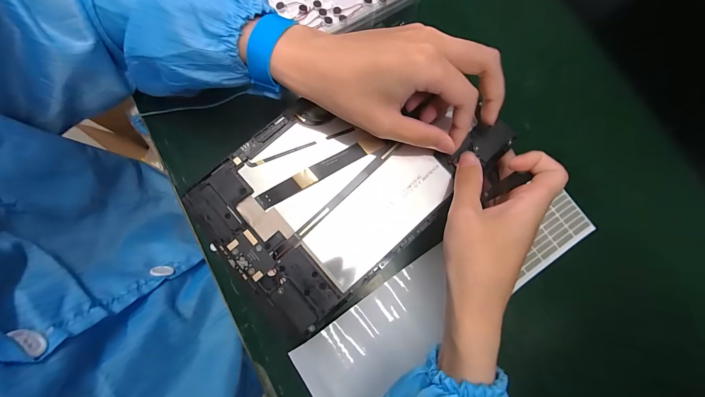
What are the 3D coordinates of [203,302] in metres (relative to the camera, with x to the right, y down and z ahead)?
(-0.152, 0.106, 0.302)

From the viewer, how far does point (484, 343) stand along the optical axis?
0.634 ft

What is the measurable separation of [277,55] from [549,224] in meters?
0.31

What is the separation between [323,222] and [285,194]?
39 mm

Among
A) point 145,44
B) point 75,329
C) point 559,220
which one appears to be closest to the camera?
point 75,329

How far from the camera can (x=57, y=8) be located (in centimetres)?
22.4

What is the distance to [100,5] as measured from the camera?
229 millimetres

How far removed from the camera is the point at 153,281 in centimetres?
27.3

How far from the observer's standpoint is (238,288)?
11.57 inches

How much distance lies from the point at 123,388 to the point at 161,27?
0.25 m

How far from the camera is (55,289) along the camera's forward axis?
0.673 feet

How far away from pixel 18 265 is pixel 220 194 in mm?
132

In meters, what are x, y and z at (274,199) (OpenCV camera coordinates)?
(-0.064, 0.001, 0.242)

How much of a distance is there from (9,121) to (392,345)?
1.208ft

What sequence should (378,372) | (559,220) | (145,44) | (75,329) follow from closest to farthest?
(75,329), (145,44), (378,372), (559,220)

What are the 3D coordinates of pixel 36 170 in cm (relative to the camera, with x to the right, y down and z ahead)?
(-26.3, -2.4, 24.7)

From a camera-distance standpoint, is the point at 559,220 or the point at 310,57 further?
the point at 559,220

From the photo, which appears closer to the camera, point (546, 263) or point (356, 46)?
point (356, 46)

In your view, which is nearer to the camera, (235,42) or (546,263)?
(235,42)

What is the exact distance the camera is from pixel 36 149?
0.24 meters

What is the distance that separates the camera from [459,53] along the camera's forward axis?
7.85 inches

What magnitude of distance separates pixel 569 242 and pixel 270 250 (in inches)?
11.88

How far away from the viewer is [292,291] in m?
0.23
